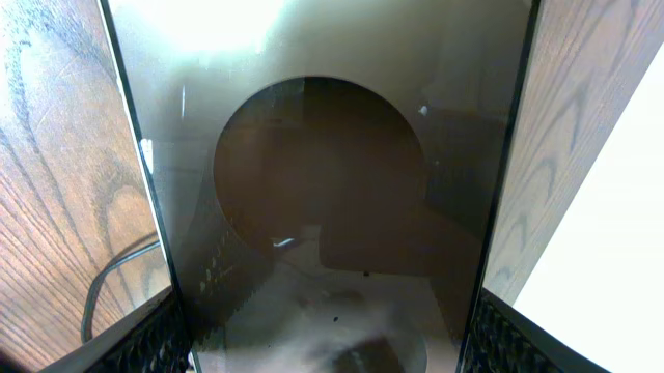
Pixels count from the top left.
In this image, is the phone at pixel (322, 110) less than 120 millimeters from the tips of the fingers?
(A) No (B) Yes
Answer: B
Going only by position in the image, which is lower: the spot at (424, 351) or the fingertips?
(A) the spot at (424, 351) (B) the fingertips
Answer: A
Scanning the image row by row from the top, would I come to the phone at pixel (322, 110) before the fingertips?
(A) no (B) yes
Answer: B
